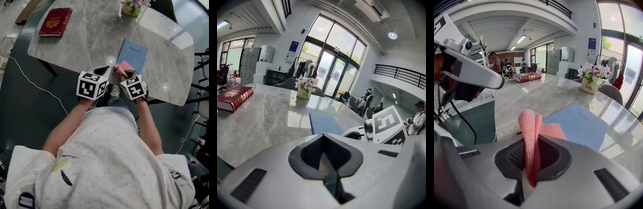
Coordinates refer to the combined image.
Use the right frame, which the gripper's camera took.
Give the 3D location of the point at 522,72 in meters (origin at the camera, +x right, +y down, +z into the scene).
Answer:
(-1.412, -2.972, 5.133)

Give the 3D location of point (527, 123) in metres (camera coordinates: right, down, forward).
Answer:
(-0.018, 0.030, 0.094)

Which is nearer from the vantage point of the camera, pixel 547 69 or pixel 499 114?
pixel 499 114

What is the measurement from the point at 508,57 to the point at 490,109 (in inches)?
210.95

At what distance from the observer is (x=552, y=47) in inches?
113.64

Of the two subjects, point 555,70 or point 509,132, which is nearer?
point 509,132

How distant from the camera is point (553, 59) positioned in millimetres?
2714

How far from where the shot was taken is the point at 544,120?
0.164 m

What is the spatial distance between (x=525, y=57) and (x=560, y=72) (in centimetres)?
430.1

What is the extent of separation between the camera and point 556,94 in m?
0.304

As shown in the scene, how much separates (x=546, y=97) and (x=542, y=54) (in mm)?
4898

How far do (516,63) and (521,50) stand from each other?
130.5 cm

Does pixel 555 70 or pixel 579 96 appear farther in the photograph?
pixel 555 70

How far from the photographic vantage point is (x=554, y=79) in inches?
21.68

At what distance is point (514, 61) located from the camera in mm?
4632

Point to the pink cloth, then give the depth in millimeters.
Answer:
(528, 126), 91 millimeters

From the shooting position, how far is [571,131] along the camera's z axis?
0.441 ft

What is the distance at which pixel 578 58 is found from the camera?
2048mm
